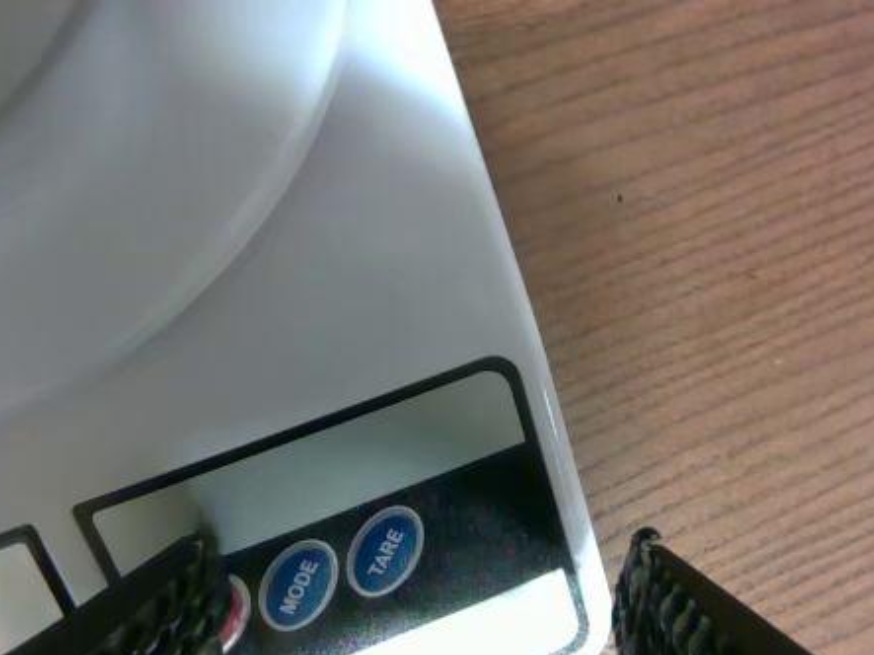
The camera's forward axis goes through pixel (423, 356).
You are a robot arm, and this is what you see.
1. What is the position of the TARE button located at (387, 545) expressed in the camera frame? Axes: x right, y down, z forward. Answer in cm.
(-0.6, 3.0, 10.0)
